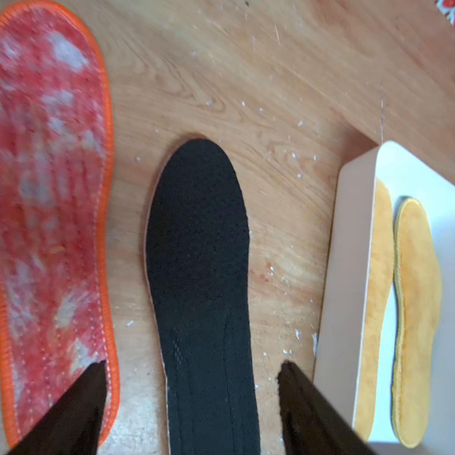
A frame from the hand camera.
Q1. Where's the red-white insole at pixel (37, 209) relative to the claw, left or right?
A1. left

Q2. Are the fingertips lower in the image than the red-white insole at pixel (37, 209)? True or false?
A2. true

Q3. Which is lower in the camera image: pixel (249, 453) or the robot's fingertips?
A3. pixel (249, 453)

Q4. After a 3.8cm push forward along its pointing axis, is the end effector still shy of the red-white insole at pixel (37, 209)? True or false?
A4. true

